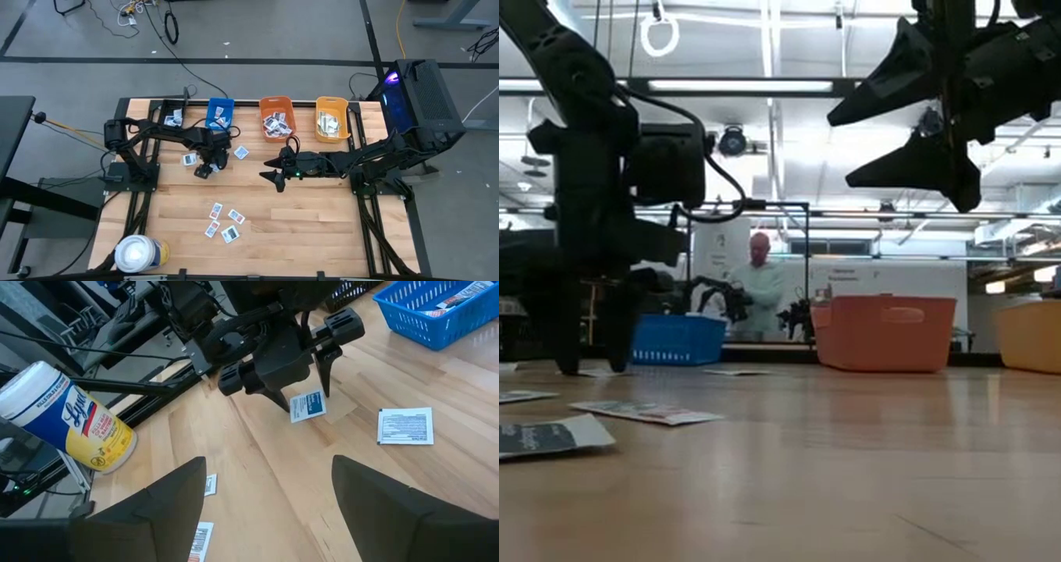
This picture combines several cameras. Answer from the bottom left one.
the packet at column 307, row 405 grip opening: 4.9 cm.
